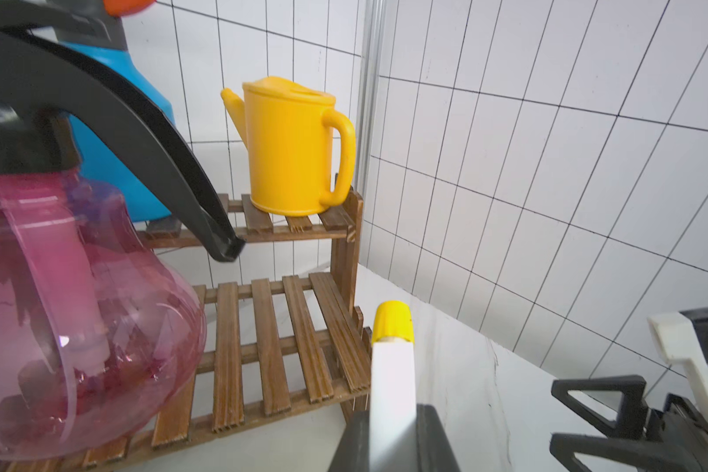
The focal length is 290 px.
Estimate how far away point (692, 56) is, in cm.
37.1
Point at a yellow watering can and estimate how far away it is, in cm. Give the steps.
Pixel: (292, 149)
Endpoints: (248, 157), (354, 128)
Size in the image = √((354 - 248)² + (157 - 128)²) = 110 px
Physical size ≈ 11.4 cm
Distance from the camera = focal length · physical size / size in the image = 290 · 11.4 / 110 = 30.1 cm
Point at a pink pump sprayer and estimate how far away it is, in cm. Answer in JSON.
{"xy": [60, 330], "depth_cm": 16.4}
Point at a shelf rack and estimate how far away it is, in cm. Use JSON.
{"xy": [265, 330], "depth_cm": 33.3}
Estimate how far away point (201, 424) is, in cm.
25.0
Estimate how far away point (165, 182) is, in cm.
16.8
